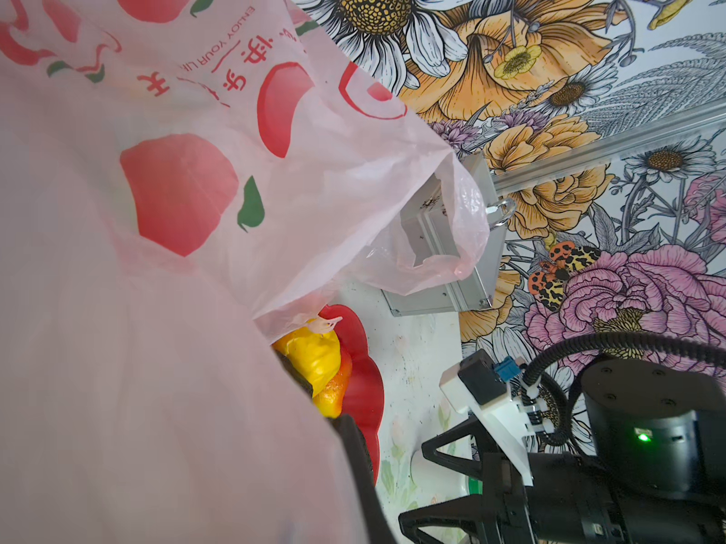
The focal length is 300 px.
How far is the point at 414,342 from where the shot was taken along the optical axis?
23.41 inches

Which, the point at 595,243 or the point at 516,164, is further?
the point at 516,164

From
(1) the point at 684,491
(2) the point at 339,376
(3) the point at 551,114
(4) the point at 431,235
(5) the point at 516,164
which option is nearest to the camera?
(1) the point at 684,491

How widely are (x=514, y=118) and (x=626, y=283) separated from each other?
15.50 inches

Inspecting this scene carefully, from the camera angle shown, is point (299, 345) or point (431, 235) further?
point (431, 235)

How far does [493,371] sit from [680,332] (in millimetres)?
588

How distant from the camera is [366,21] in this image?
421 millimetres

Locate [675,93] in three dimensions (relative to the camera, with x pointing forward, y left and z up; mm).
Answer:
(599, -567, 306)

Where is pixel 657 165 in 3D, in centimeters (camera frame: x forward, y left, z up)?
(67.7, -60.2, 20.7)

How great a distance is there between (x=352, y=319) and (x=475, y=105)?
465mm

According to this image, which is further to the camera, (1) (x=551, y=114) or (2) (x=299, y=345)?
(1) (x=551, y=114)

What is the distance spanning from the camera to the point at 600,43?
1.606 ft

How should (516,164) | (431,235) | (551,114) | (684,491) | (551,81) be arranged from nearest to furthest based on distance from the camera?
(684,491) < (431,235) < (551,81) < (551,114) < (516,164)

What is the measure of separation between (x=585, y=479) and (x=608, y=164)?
0.711 meters

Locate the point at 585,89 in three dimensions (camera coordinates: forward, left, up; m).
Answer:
(0.574, -0.396, 0.307)

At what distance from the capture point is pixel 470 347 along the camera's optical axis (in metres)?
0.843

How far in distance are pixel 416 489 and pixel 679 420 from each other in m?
0.421

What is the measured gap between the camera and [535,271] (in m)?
0.782

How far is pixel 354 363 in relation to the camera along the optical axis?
397 mm

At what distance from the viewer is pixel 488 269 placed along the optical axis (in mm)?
478

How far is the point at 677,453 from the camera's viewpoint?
8.30 inches

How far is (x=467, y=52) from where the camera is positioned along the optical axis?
18.92 inches

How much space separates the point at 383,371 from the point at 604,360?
1.017ft
